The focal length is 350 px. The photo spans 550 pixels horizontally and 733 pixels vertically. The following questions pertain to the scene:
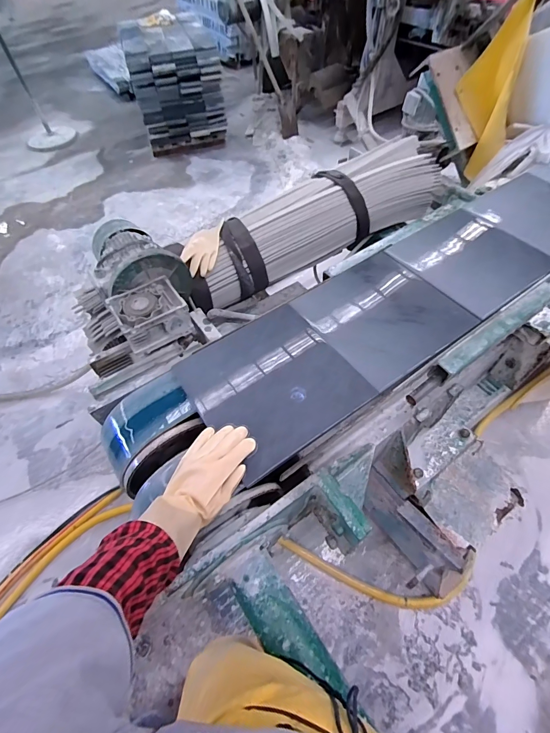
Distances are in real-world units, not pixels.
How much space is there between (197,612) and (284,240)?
1.189 metres

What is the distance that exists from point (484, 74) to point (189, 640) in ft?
6.501

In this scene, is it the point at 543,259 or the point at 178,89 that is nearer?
the point at 543,259

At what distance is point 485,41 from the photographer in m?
1.105

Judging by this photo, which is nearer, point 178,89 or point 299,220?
point 299,220

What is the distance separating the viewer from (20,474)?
1.315m

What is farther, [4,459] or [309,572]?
[4,459]

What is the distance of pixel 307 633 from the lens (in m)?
0.565

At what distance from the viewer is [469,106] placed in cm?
117.2

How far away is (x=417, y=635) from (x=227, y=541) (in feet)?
2.882

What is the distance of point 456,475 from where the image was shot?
3.173 ft

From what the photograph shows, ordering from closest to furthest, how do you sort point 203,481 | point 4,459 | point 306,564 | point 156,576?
1. point 156,576
2. point 203,481
3. point 306,564
4. point 4,459

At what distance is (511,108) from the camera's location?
45.27 inches

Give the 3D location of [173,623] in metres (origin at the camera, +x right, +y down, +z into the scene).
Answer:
(-0.312, 0.793, 1.085)

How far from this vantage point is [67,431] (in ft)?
4.695

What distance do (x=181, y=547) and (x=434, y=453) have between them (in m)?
0.759

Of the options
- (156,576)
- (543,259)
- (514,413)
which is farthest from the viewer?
(514,413)

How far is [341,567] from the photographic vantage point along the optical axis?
117.7 centimetres

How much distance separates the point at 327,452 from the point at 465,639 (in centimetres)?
84.3

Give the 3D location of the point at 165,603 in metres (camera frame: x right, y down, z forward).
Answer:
(-0.348, 0.755, 1.121)

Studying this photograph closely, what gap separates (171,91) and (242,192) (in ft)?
2.421

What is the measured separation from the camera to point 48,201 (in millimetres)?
2151

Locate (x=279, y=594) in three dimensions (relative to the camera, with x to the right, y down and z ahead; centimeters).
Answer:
(0.8, 38.6, 59.6)
